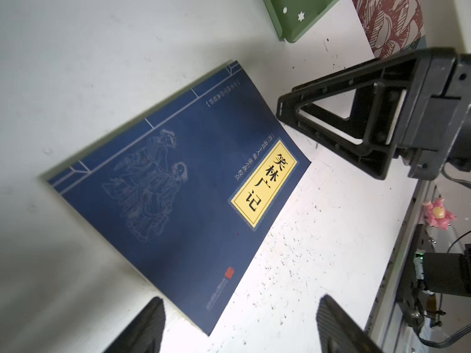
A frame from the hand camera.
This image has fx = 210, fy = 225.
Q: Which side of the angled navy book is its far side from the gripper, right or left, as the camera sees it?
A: left
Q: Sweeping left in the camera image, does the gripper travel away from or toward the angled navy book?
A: toward
